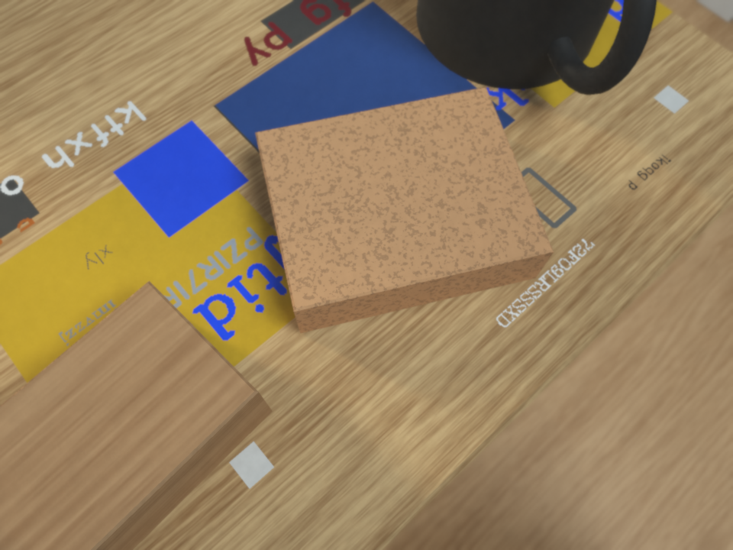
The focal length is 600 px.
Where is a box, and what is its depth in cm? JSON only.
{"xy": [399, 208], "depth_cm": 21.0}
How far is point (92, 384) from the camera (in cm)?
17.7
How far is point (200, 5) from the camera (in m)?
0.28
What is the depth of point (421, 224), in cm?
20.7
